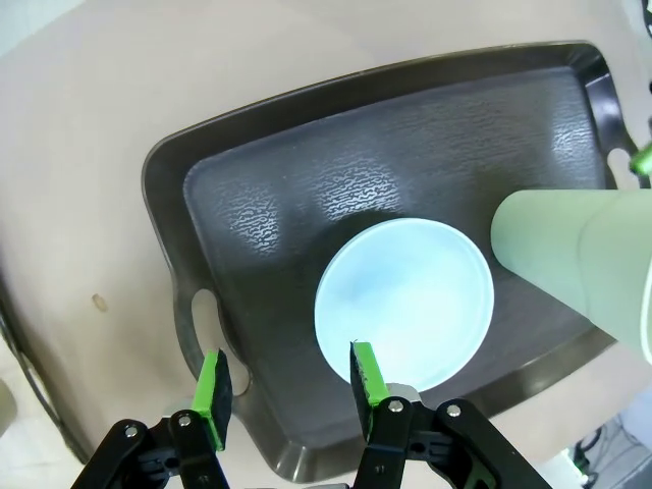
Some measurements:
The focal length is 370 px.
**What is the distance between pixel 141,378 and pixel 126,39, measured point to point in meters?**
0.268 m

**In three-dimensional space, how far apart are pixel 86,438 and pixel 196,446 in meters?**
0.300 m

**Can you see whether pixel 196,446 or pixel 60,422 is farther from the camera?**
pixel 60,422

**Please identify which of pixel 141,378 and pixel 126,39 is nearest the camera.**
pixel 126,39

**Tell me how far it is between pixel 444,328 and pixel 60,422. Give it in meters.**
0.356 m

**Check which of pixel 86,438 and pixel 34,130 is farther from the camera.**
pixel 86,438

**Along the viewing direction, how far away is pixel 444,328 in meters?**
0.222 m

